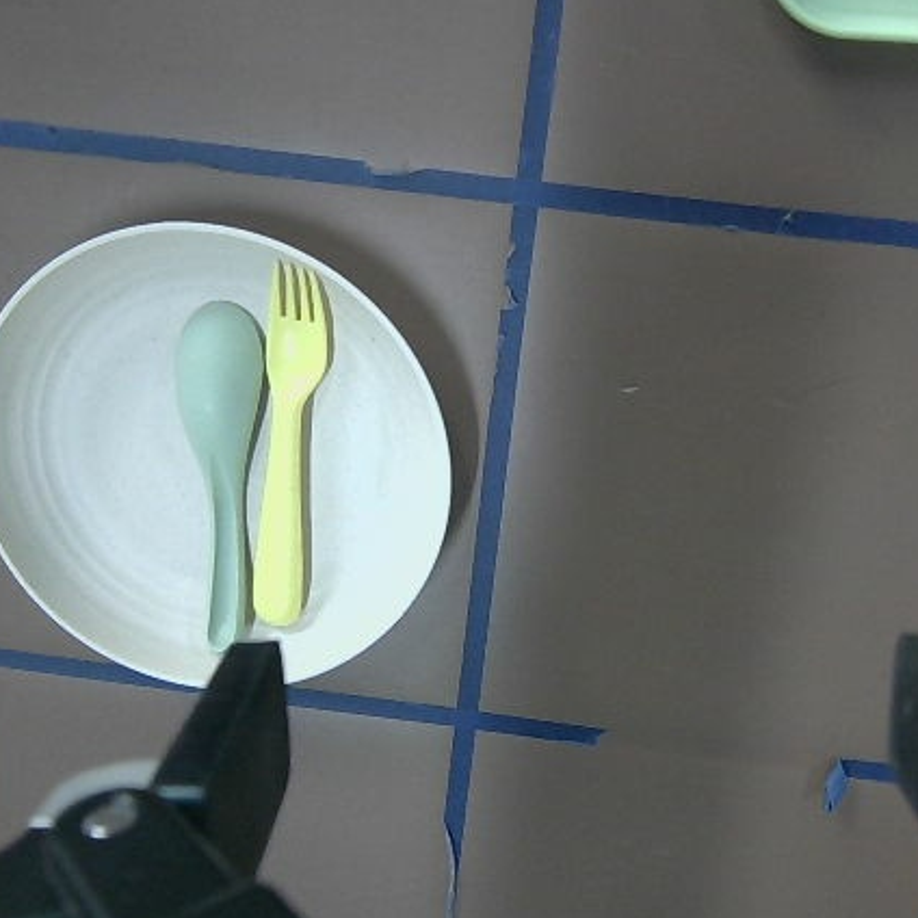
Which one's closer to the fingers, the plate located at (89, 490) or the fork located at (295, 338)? fork
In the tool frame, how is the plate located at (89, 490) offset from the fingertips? left: 19.8 cm / down: 4.7 cm / forward: 26.5 cm
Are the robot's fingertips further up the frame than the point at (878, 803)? yes
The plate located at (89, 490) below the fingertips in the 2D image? no
